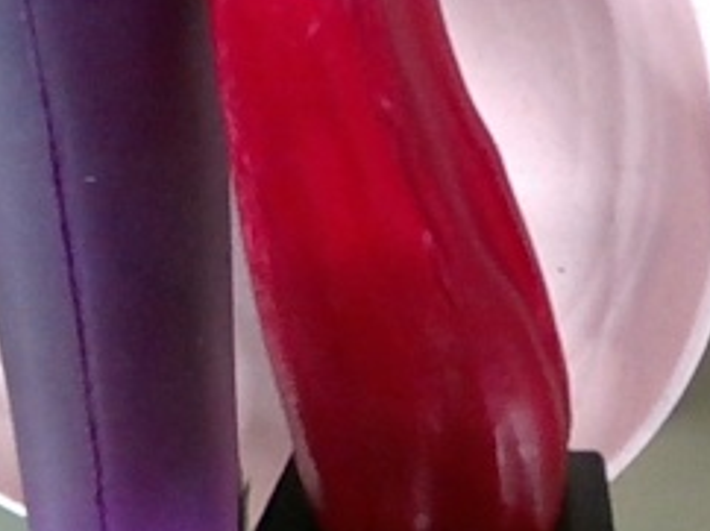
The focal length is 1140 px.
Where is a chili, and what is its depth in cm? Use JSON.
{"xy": [388, 356], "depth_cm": 11.9}
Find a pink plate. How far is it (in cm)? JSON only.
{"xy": [541, 63], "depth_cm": 17.8}
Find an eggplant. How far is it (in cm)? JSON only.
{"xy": [42, 1], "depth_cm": 13.6}
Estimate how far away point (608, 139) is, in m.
0.176
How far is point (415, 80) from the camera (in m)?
0.121
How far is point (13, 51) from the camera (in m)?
0.139
